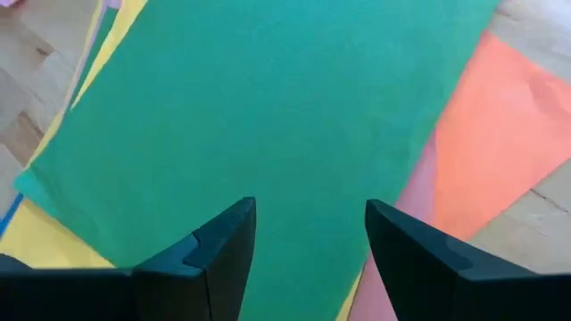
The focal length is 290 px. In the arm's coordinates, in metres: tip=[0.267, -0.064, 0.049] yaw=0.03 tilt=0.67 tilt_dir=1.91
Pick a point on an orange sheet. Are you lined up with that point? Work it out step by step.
Orange sheet: pixel (504, 123)
Where the gripper would land if lowered straight down: (328, 221)
Offset right in the picture: about 0.098 m
Offset up in the picture: about 0.052 m
Picture right, in the arm's axes = (cos(yaw), sin(yaw)) = (cos(0.03), sin(0.03)) = (1.000, 0.030)
Picture up, in the arm's axes = (-sin(yaw), cos(yaw)) = (-0.030, 1.000)
Move = offset right * picture right + offset up * picture up = 0.098 * (1.000, 0.030) + 0.052 * (-0.030, 1.000) = (0.096, 0.055) m
New position = tip + move = (0.267, -0.064) + (0.096, 0.055) = (0.363, -0.009) m
Length of the move = sqrt(0.096^2 + 0.055^2) = 0.111 m
Lined up (within 0.02 m)? 0.111 >= 0.02, so no
